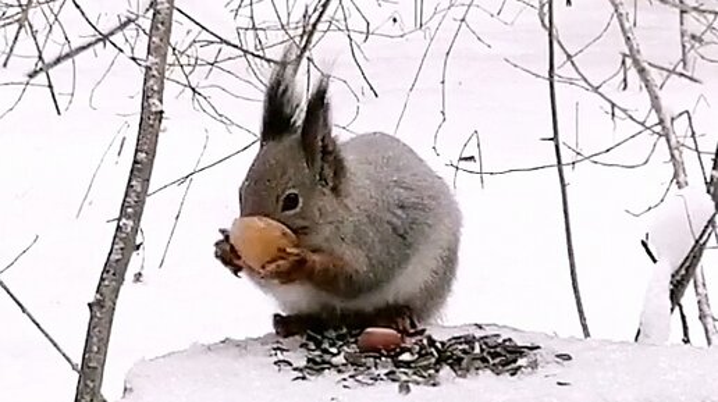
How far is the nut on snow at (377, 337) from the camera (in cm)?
158.3
